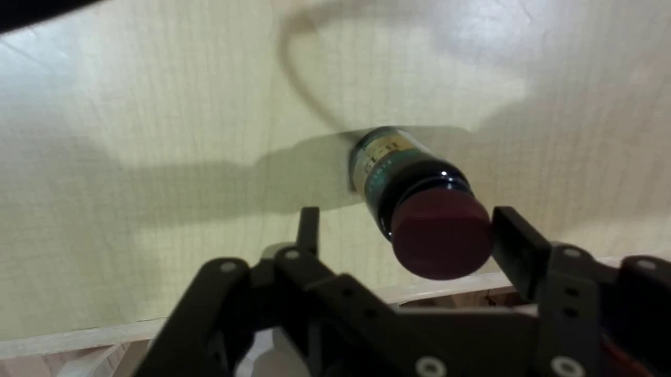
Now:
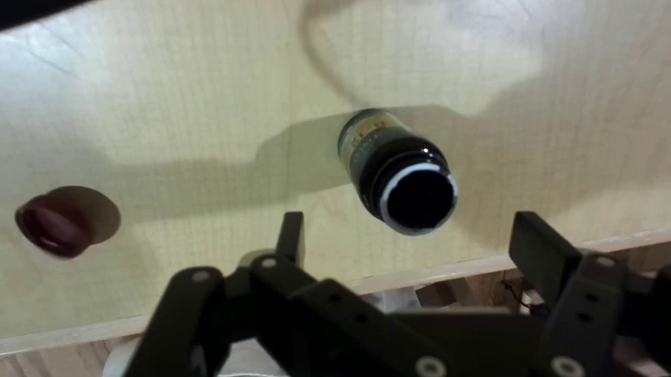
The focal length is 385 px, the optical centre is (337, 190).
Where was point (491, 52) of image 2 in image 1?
[489, 56]
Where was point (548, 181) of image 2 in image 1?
[543, 196]
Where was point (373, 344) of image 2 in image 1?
on the gripper
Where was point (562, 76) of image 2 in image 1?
[561, 86]
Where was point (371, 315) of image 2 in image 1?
on the gripper
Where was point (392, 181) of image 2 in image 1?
moved
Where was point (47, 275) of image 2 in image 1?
out of view
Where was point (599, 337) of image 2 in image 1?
on the gripper
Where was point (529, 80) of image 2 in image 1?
[527, 88]
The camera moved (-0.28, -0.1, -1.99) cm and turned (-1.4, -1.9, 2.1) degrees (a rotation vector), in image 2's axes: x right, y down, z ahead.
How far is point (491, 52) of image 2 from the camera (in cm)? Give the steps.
In image 1: (489, 56)
Lens distortion: small
Corrected for the turn = (489, 56) rotated by (1.4, 1.9, -2.1) degrees = (500, 38)
Disparity in y = 38 - 52 = -14 px
Pixels from centre = 38 - 190 = -152 px
Depth = (focal length * move down - pixels from centre * move ahead) / disparity = (385 * (-0.1) - (-152) * (-1.99)) / (-14) = (-38.5 - 302.48) / (-14) = -340.98 / (-14) = 24.4 cm
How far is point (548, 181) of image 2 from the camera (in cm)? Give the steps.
In image 1: (543, 196)
Lens distortion: small
Corrected for the turn = (543, 196) rotated by (1.4, 1.9, -2.1) degrees = (560, 179)
Disparity in x = 560 - 548 = 12 px
Pixels from centre = 560 - 337 = 223 px
Depth = (focal length * move right - pixels from centre * move ahead) / disparity = (385 * (-0.28) - 223 * (-1.99)) / 12 = (-107.8 - (-443.77)) / 12 = 335.97 / 12 = 28.0 cm
